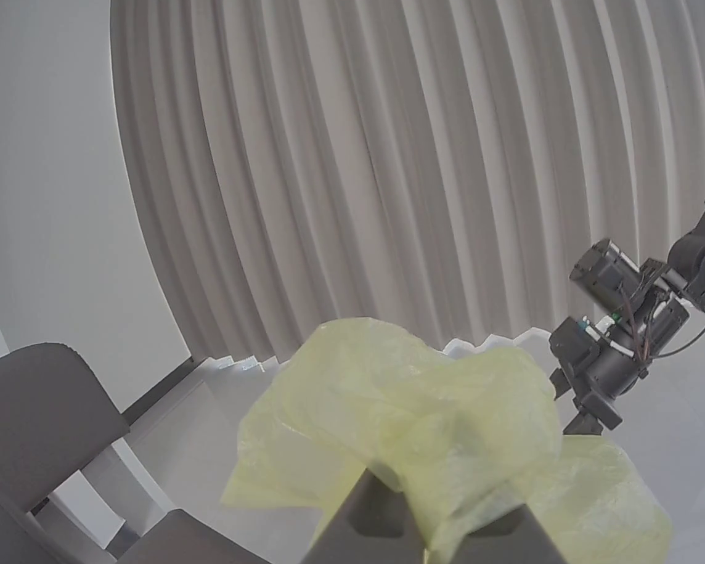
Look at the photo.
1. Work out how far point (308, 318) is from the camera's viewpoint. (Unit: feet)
6
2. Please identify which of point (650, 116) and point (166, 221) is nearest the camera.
point (650, 116)
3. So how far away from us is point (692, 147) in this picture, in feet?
3
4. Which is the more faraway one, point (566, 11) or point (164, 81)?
point (164, 81)
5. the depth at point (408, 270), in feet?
5
